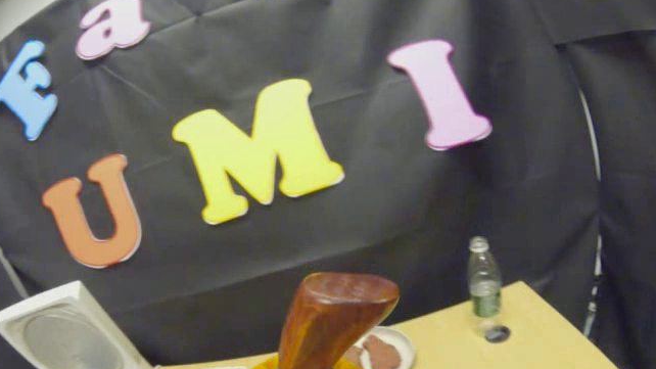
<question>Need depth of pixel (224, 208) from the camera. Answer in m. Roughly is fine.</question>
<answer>0.75</answer>
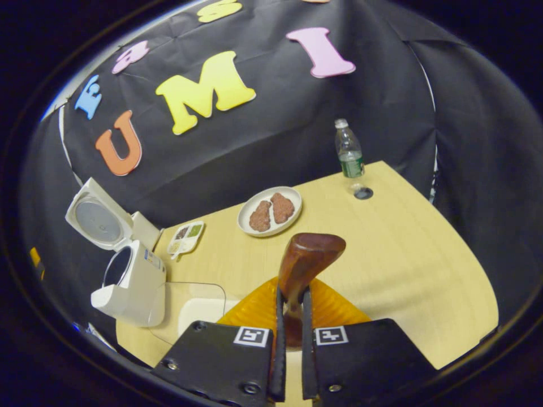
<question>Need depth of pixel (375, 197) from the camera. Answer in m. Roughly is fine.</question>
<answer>0.40</answer>
